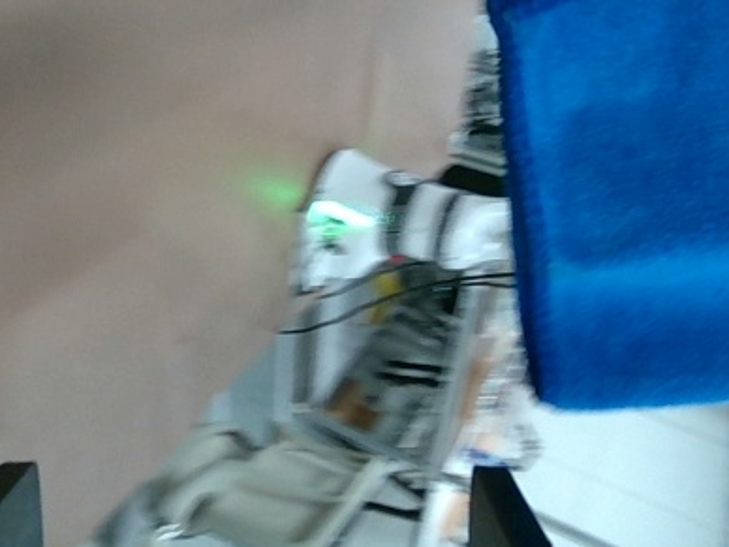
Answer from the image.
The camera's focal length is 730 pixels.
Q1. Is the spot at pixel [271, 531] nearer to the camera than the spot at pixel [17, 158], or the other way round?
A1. spot at pixel [17, 158]

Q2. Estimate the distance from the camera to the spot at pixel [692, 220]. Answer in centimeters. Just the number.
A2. 28.3

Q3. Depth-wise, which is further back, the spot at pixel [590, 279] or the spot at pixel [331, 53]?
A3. spot at pixel [331, 53]

